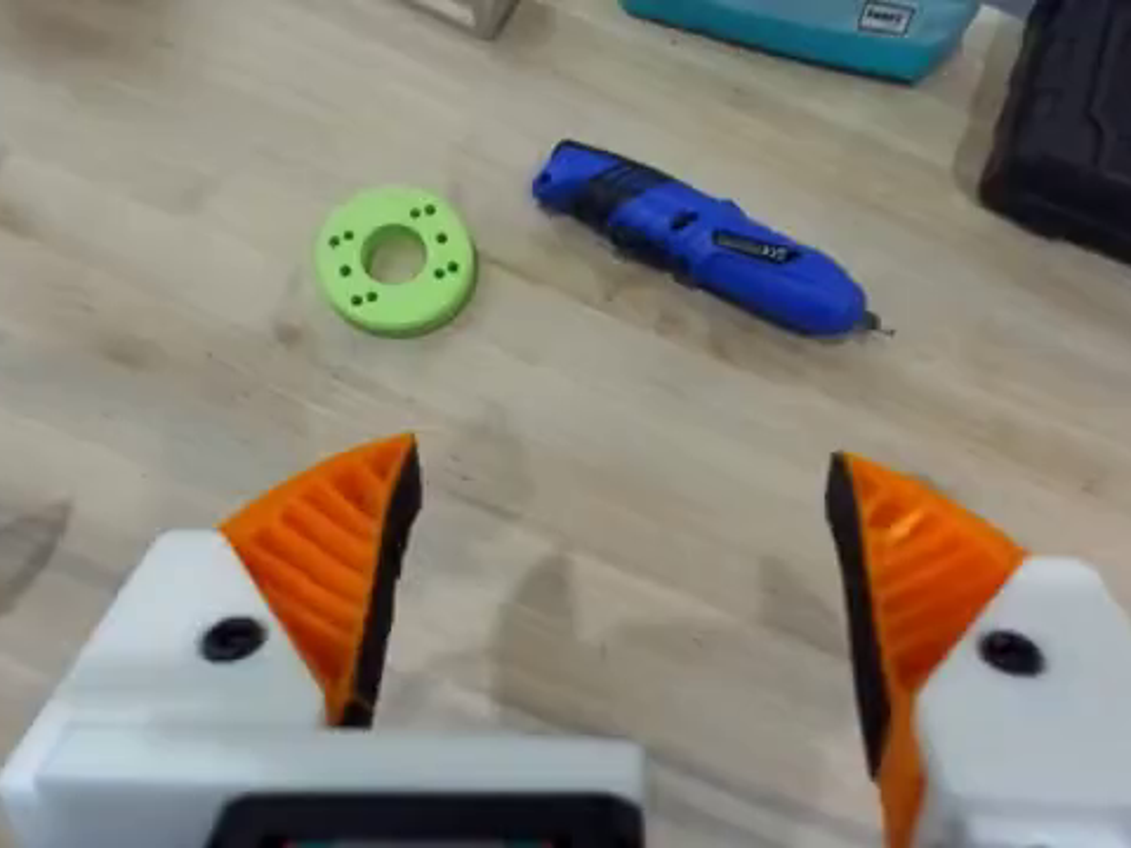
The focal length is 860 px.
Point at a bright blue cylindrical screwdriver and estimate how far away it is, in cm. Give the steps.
Pixel: (703, 234)
Opposite edges: (544, 165), (877, 322)
Size in pixels = √((877 - 544)² + (322 - 165)²) = 368 px
Physical size ≈ 22.1 cm
Depth = focal length × physical size / size in pixels = 860 × 22.1 / 368 = 51.6 cm
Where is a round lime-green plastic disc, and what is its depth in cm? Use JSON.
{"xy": [397, 257], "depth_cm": 50.8}
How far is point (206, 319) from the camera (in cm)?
49.9
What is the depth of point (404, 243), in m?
0.509
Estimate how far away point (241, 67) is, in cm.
53.7
